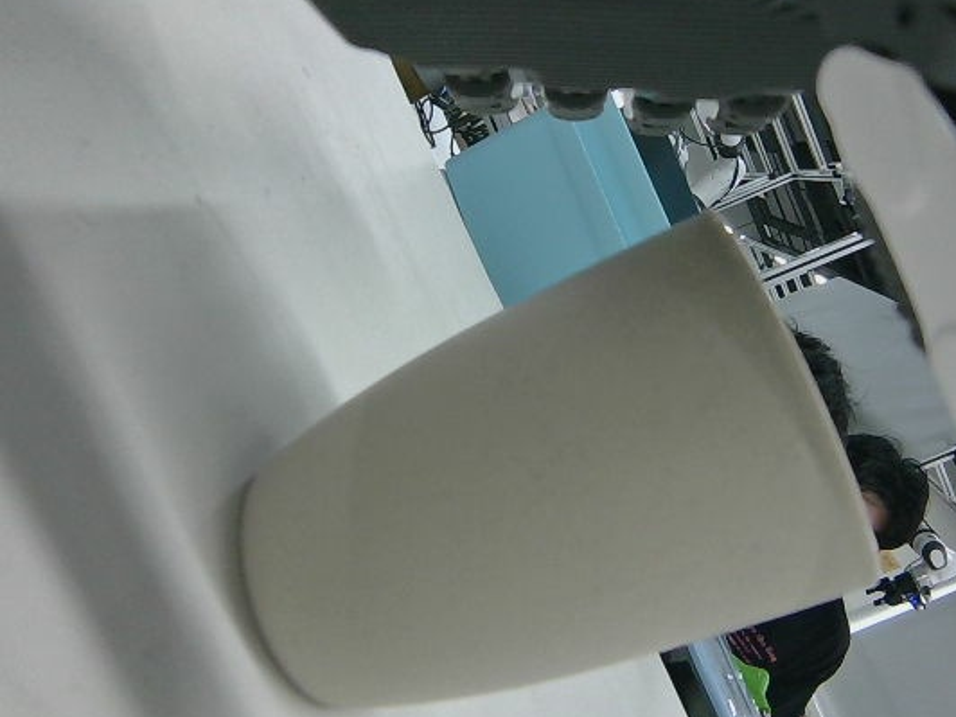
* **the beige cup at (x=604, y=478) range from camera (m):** 0.129
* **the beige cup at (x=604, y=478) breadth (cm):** 6.2
